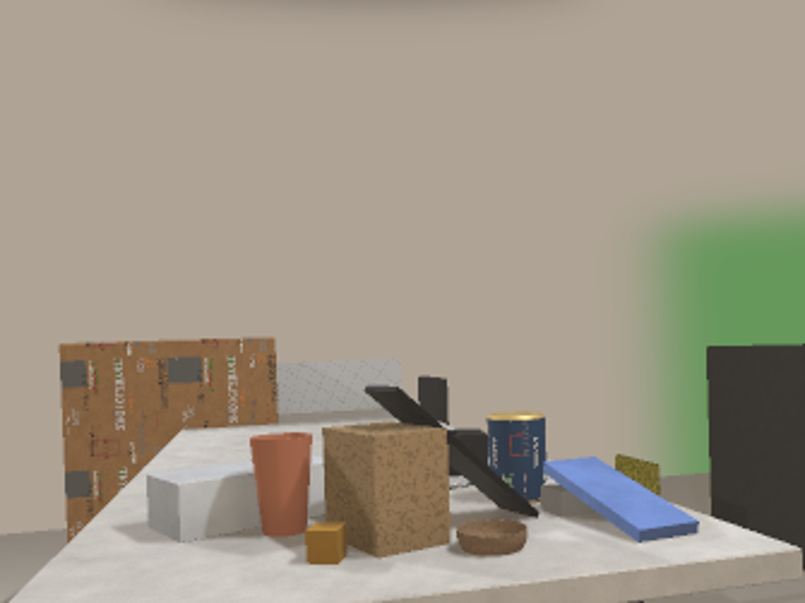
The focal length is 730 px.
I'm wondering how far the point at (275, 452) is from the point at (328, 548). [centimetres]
14.4 centimeters
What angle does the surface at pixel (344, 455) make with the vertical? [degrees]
0°
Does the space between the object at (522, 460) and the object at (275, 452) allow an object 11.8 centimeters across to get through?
yep
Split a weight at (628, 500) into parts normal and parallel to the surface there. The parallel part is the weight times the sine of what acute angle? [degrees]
13°
